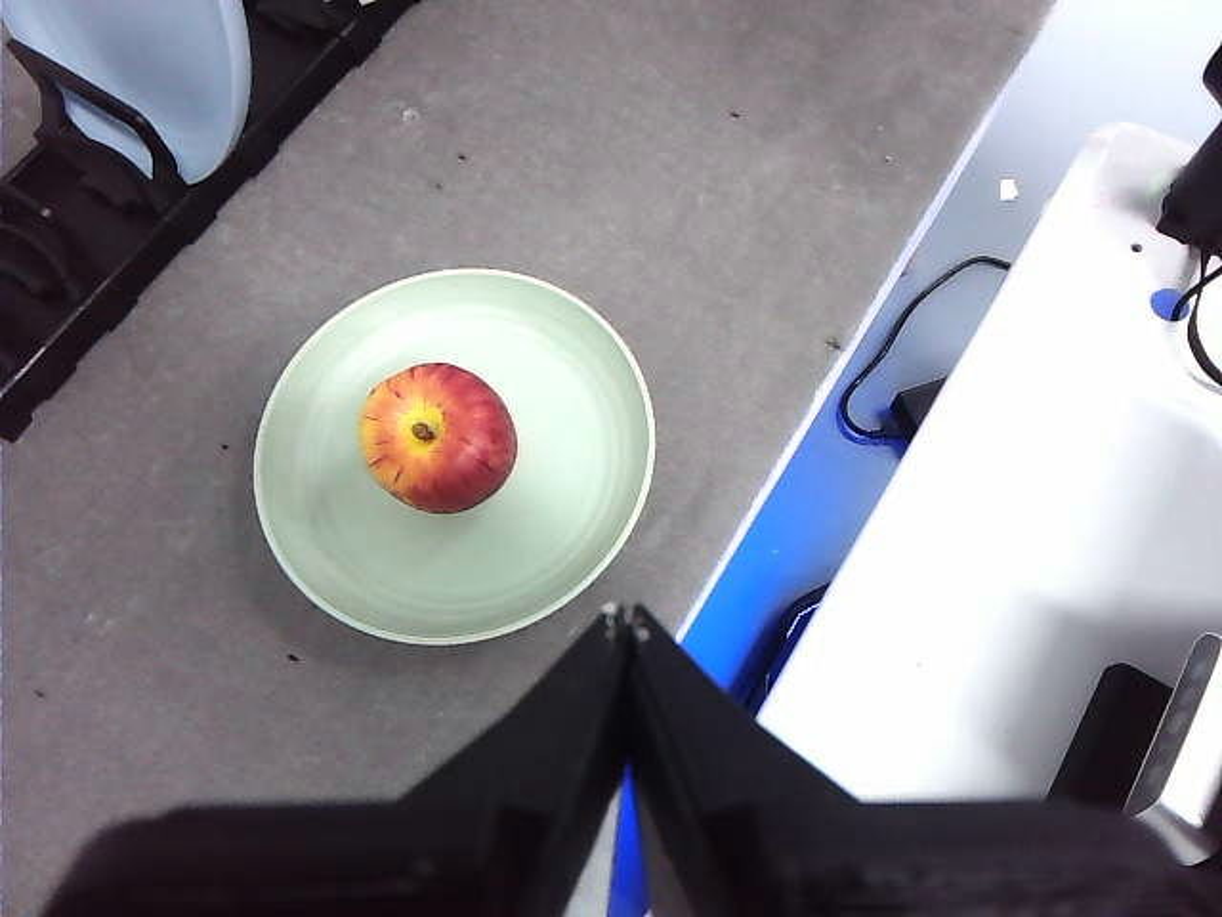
If the ratio of the length of the apple to the length of the green plate at column 405, row 574 were reported as less than 1, would that be an error?
A. no
B. yes
A
Which would be easier to squeeze onto a nearly full shelf, the apple or the green plate at column 405, row 574?
A. the green plate
B. the apple
B
